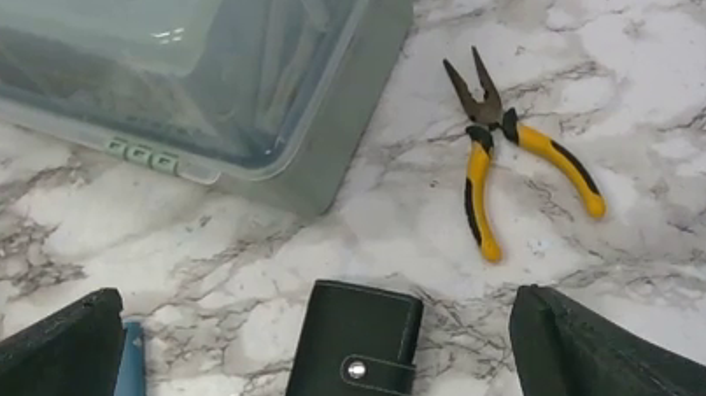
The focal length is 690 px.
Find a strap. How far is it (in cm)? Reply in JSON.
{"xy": [389, 377], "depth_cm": 40.8}
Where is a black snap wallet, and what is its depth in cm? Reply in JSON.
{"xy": [347, 395], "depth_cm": 41.3}
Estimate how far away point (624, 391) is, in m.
0.093
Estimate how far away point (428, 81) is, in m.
0.508
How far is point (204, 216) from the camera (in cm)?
52.0
